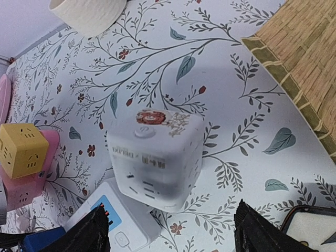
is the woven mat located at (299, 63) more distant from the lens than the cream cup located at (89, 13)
No.
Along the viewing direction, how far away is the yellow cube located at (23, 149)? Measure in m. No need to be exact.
0.18
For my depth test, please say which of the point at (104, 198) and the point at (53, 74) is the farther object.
point at (53, 74)
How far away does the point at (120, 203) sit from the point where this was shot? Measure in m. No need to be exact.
0.16
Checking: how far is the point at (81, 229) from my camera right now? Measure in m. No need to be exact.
0.07
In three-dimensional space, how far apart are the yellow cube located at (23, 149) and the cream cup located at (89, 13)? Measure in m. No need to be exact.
0.20
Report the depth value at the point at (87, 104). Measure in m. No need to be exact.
0.23
